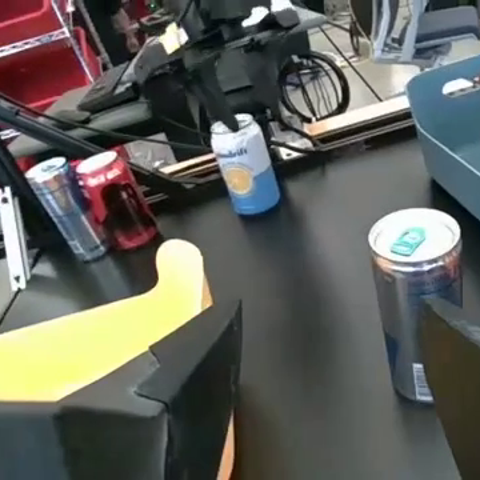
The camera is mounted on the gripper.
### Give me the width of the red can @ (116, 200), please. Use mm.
Around 66 millimeters, I'd say.

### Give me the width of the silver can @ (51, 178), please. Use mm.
Around 46 millimeters, I'd say.

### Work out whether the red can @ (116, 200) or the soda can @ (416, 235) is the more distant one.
The red can.

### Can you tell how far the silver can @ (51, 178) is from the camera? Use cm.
Around 53.2 centimeters.

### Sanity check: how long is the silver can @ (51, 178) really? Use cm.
I'd guess 14.2 centimeters.

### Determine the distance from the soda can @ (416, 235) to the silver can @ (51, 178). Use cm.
Roughly 46.4 centimeters.

